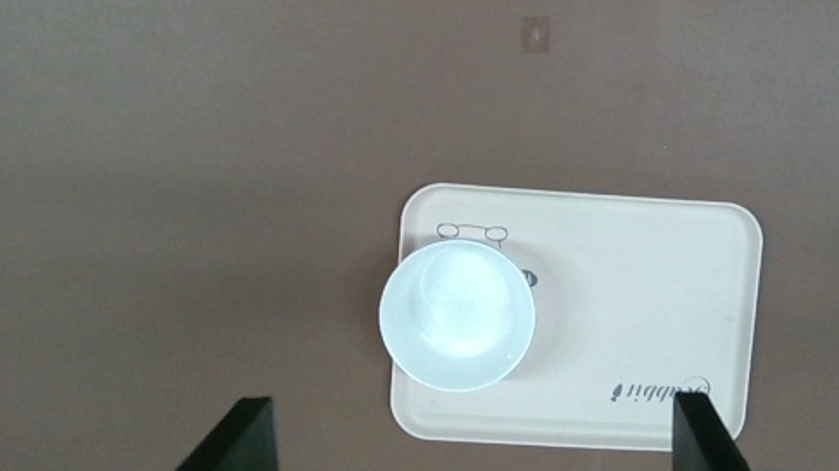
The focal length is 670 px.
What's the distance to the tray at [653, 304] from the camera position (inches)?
The tray at [653, 304] sits about 23 inches away.
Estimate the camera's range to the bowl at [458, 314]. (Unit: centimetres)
55 centimetres from the camera.
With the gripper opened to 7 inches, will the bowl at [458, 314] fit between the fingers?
yes
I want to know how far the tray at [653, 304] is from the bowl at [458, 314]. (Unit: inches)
Approximately 7 inches.
